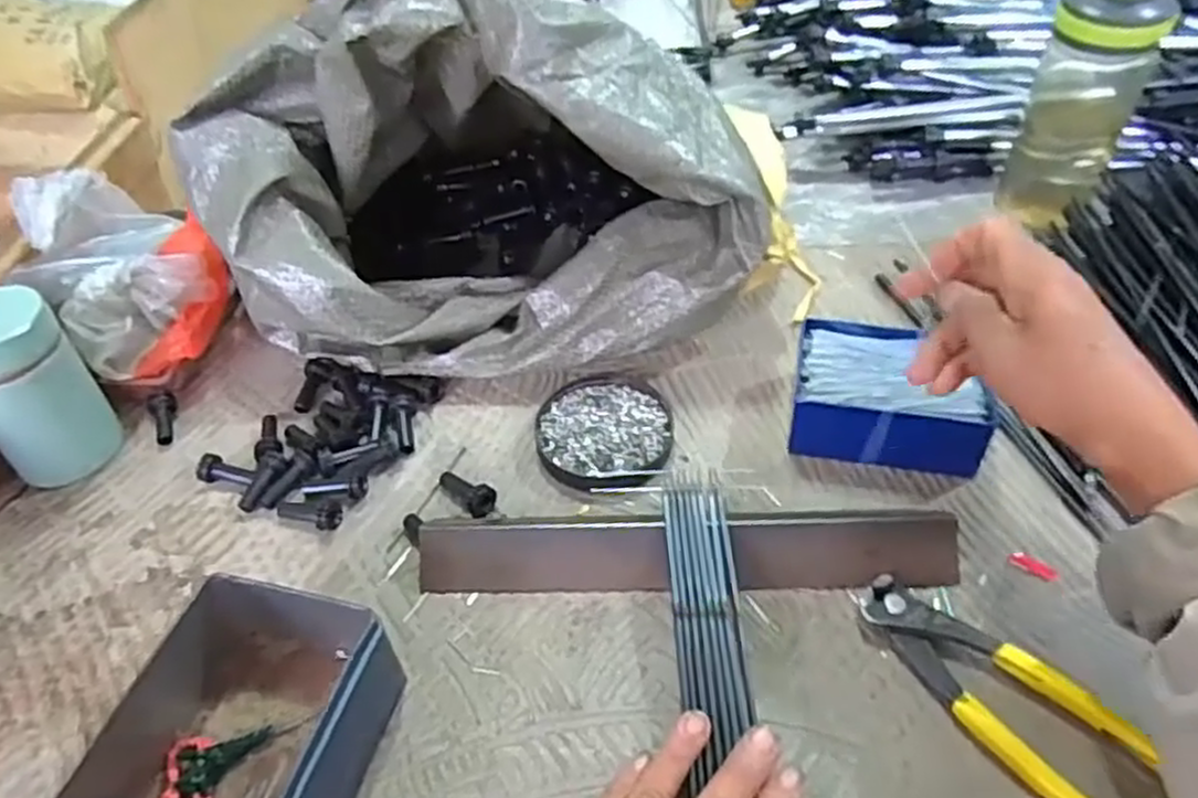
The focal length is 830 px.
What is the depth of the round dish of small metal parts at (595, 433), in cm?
51.5
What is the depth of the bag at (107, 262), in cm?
58.1
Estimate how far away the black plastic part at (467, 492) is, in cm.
48.9
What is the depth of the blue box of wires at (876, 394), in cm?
49.8
